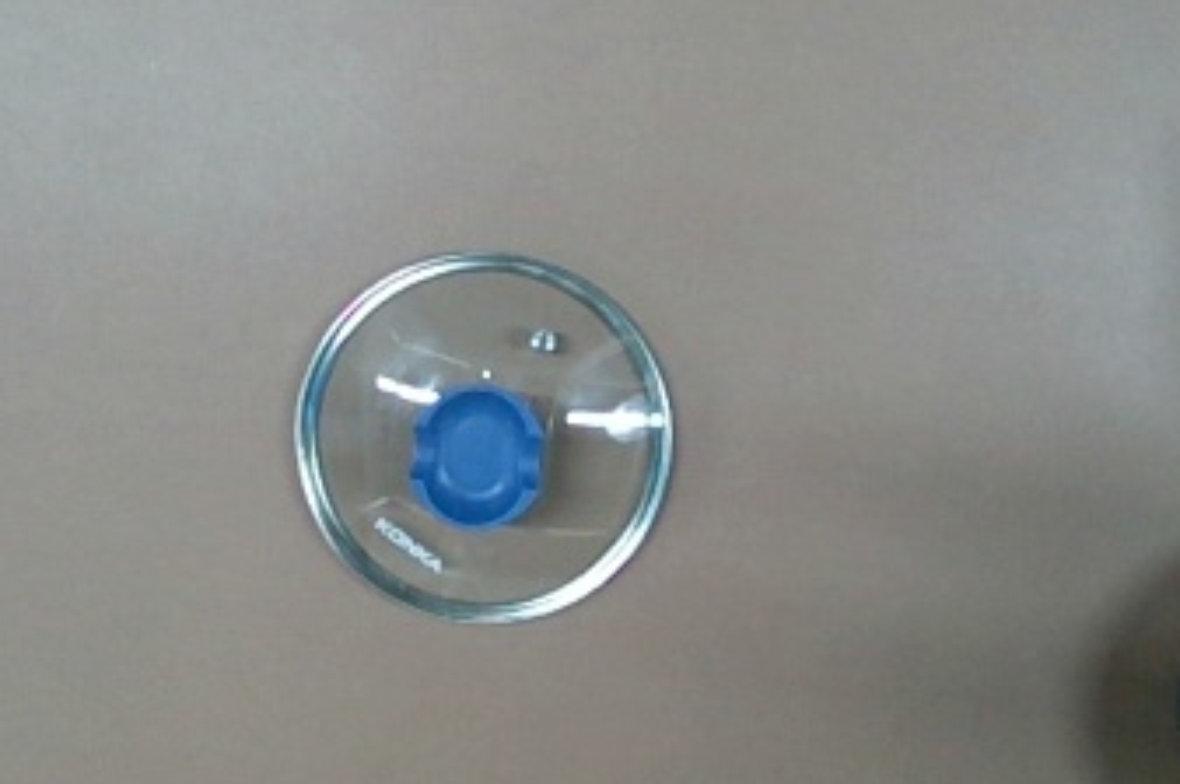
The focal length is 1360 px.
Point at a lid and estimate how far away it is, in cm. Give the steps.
Location: (481, 404)
Opposite edges: (299, 437), (670, 437)
Size in pixels = 670 - 299 = 371 px
Actual size ≈ 17.2 cm
Distance from the camera = focal length · actual size / size in pixels = 1360 · 17.2 / 371 = 63.1 cm
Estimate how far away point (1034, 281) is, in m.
0.624
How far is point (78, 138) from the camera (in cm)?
61.9
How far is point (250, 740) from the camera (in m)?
0.647
